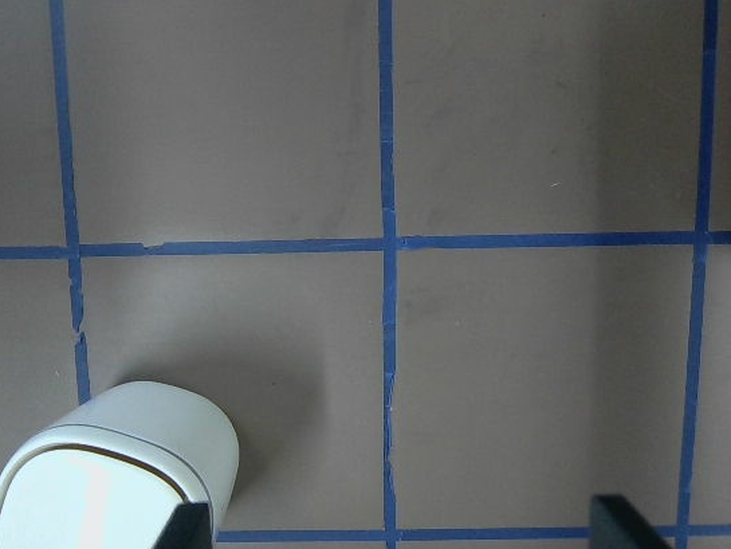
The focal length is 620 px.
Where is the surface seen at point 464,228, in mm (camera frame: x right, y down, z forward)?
(75, -34, 471)

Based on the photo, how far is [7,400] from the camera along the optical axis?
1.602 ft

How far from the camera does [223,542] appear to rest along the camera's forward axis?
19.82 inches

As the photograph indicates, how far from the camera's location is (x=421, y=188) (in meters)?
0.467

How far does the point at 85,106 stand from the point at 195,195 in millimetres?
103

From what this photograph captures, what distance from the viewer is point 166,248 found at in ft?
1.550

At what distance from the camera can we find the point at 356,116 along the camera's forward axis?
45.9 cm

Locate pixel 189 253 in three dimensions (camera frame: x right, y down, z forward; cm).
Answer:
(-13.4, -1.6, 47.3)

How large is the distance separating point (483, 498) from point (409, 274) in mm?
192

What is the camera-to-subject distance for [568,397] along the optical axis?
48.8 centimetres

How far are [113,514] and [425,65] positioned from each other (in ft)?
1.192

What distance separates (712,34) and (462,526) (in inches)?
16.50

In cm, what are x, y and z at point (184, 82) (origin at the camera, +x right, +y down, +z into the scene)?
(-13.3, -14.1, 45.6)

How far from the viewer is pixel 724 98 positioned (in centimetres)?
45.8

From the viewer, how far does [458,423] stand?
1.610 feet

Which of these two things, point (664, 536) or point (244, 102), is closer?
point (244, 102)

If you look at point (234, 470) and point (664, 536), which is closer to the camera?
point (234, 470)

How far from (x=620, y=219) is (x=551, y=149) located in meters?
0.074

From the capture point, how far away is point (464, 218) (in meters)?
0.470

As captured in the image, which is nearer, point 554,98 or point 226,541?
point 554,98

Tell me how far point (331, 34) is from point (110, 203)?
0.682ft
